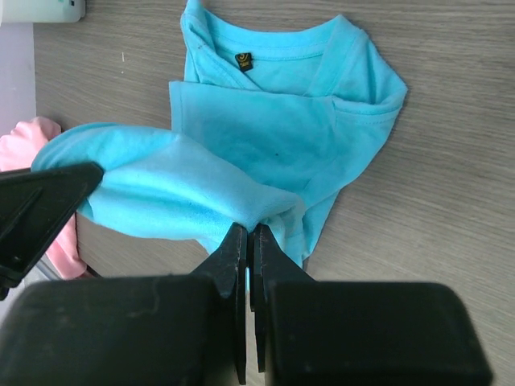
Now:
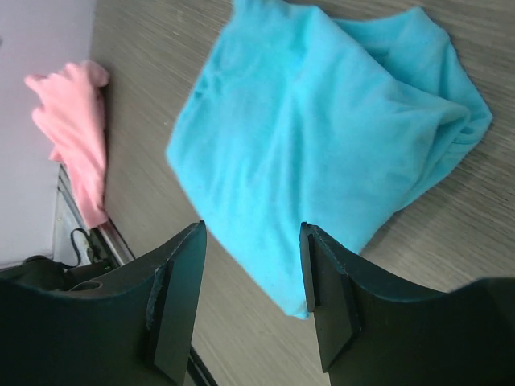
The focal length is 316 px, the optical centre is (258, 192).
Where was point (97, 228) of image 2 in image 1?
[76, 279]
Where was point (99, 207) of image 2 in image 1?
[75, 258]
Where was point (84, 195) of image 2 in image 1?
[58, 250]
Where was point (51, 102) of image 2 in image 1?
[7, 162]
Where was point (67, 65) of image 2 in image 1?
[18, 125]
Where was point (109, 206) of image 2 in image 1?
[84, 256]
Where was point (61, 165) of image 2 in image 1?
hidden
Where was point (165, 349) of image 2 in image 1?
on the gripper
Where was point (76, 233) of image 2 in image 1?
hidden
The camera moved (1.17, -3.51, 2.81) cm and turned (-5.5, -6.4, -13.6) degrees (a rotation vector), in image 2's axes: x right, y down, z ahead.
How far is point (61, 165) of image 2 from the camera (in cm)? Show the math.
Same point in image 1: hidden, so can't triangulate
Depth: about 67.5 cm
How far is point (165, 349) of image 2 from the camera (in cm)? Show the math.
Same point in image 1: it moves with the camera, so can't triangulate
Depth: about 8.9 cm
